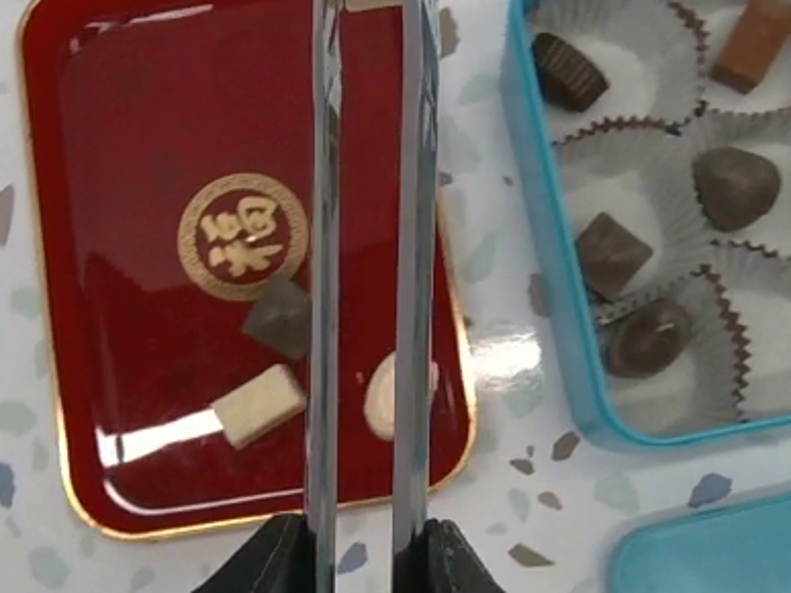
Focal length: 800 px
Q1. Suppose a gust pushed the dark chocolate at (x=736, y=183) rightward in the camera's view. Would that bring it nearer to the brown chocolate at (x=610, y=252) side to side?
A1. No

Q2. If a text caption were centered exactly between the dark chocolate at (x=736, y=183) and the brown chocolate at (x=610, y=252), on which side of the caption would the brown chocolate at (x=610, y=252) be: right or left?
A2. Left

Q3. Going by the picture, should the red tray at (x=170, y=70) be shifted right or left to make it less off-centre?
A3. Right

